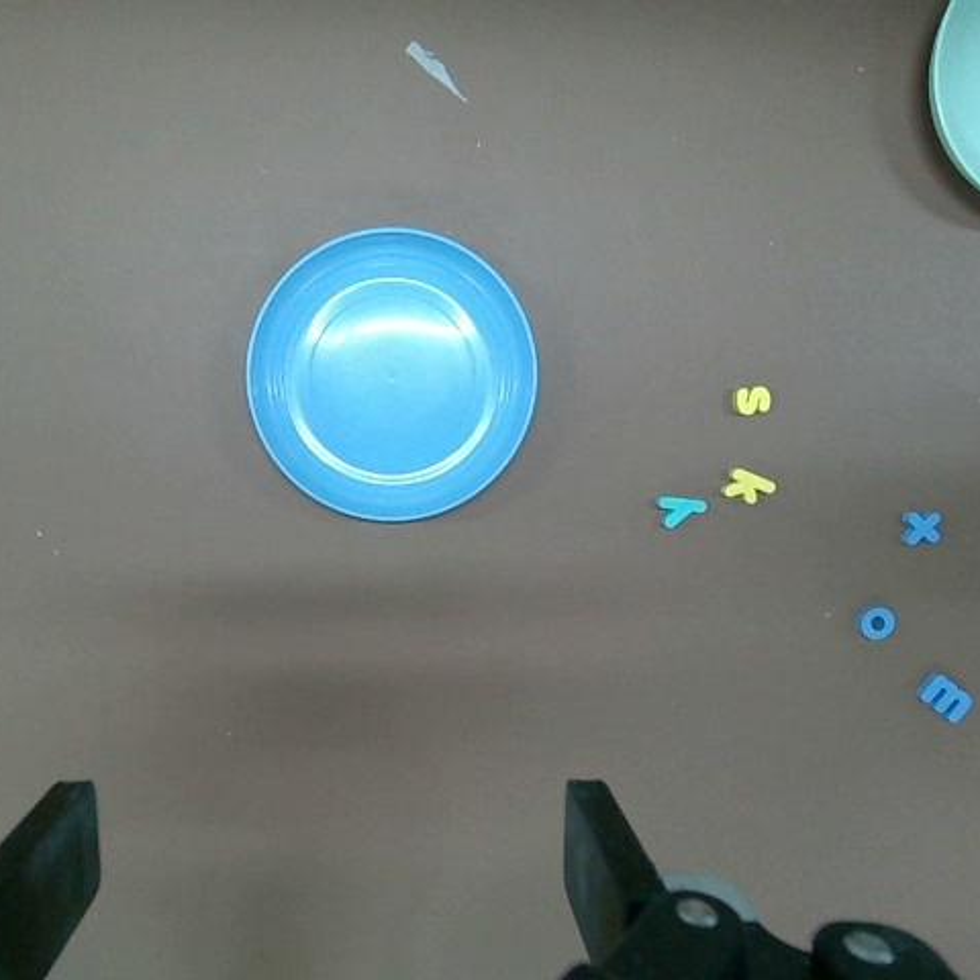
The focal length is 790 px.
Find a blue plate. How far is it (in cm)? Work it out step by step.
Position in the image: (393, 356)
Edge pixels: (392, 229), (392, 519)
Apparent span = 519 - 229 = 290 px
Physical span ≈ 19.6 cm
Depth = focal length * physical span / apparent span = 790 * 19.6 / 290 = 53.4 cm
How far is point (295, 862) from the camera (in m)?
0.602
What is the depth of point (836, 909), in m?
0.613
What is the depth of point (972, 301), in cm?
56.3
